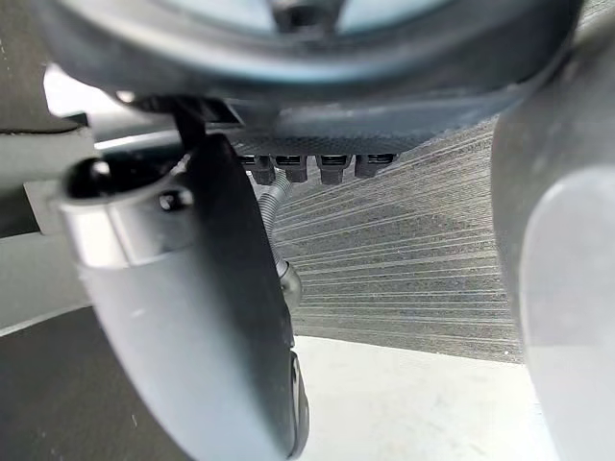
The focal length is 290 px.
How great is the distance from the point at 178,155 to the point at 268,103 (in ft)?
0.071

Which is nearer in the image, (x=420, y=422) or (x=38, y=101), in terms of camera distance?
(x=38, y=101)

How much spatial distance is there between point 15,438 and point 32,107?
0.580 feet

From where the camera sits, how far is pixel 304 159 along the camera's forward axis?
12.0 cm

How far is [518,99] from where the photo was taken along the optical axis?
6.8 cm

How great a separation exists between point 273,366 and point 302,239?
856 millimetres

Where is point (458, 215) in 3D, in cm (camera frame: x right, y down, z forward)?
(31.2, -4.5, 61.5)

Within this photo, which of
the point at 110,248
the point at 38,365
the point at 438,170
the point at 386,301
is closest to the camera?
the point at 110,248

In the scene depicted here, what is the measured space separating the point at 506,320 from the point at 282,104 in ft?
2.361

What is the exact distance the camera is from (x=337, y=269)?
34.15 inches

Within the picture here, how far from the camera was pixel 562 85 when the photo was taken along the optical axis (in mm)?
170

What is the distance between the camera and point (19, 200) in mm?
159

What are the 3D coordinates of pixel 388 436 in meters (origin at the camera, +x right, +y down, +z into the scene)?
(0.138, 0.356, 0.520)

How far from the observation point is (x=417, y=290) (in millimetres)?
727

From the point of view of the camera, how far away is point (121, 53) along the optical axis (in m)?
0.050

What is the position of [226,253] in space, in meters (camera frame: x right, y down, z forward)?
(-0.018, 0.003, 0.060)

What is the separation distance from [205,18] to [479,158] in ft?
2.064

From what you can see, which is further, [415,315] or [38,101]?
[415,315]

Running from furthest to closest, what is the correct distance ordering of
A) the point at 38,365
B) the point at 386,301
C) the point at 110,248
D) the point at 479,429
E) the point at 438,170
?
the point at 386,301 → the point at 438,170 → the point at 479,429 → the point at 38,365 → the point at 110,248

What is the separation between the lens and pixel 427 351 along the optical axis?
0.728 meters

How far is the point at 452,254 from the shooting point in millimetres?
648

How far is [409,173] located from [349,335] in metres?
0.515

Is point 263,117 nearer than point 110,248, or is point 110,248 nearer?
point 110,248
